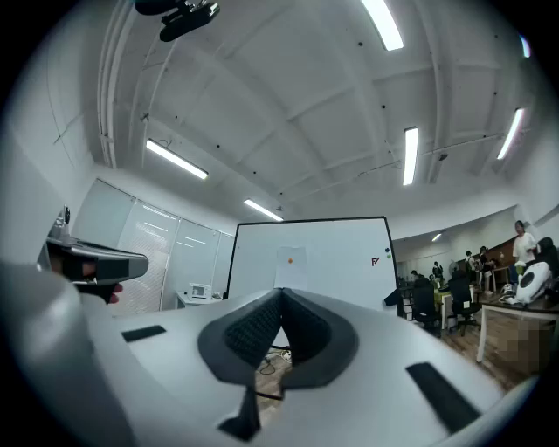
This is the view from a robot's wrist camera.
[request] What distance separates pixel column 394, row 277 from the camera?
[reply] Somewhere near 0.70 meters.
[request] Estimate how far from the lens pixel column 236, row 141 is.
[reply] Estimated at 2.60 meters.
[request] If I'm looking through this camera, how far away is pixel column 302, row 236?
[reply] Pixel column 302, row 236 sits about 0.99 meters away.
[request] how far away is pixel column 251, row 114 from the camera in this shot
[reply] It's roughly 2.07 meters from the lens.
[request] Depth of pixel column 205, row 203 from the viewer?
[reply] The camera is 3.52 meters from pixel column 205, row 203.
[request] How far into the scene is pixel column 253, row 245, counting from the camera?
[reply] Its depth is about 1.05 meters.
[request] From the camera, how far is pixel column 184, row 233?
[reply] Roughly 2.80 meters from the viewpoint.
